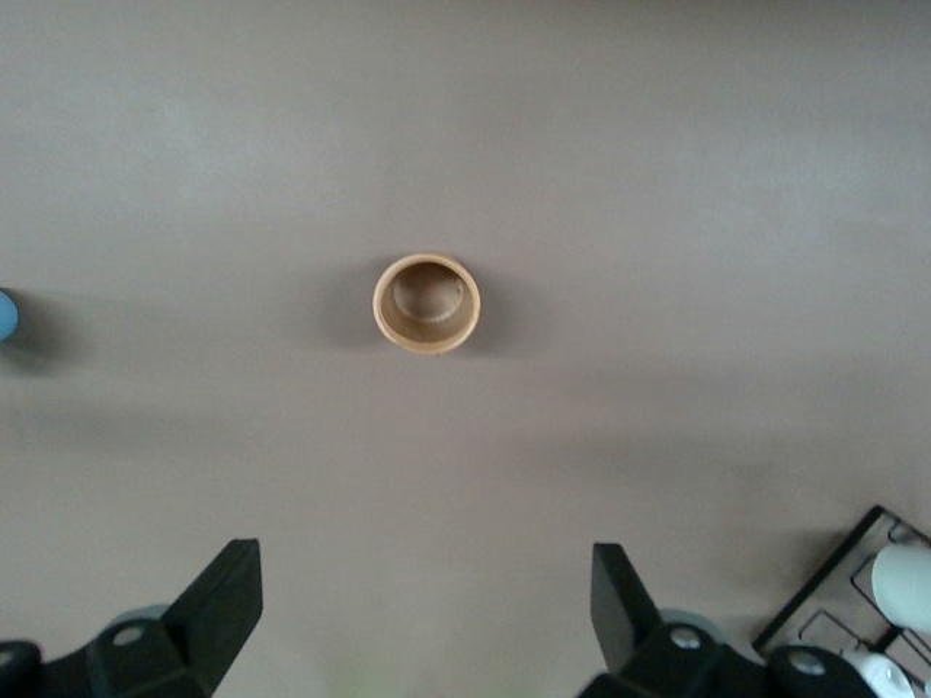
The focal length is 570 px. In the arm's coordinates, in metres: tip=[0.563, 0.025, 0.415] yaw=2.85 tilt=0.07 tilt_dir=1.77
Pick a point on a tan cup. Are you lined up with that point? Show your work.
Tan cup: pixel (425, 304)
Where the gripper would land: (439, 335)
Error right in the picture ≈ -0.014 m
Error up in the picture ≈ 0.032 m
Picture right, in the arm's axes = (cos(yaw), sin(yaw)) = (cos(2.85), sin(2.85)) = (-0.958, 0.287)
Picture up, in the arm's axes = (-sin(yaw), cos(yaw)) = (-0.287, -0.958)
Move = error right × picture right + error up × picture up = -0.014 × (-0.958, 0.287) + 0.032 × (-0.287, -0.958) = (0.004, -0.035) m
Target = tip + move = (0.563, 0.025) + (0.004, -0.035) = (0.567, -0.010) m
Length of the move = √(0.004² + (-0.035)²) = 0.035 m
Lined up (within 0.02 m)? 0.035 ≥ 0.02, so no
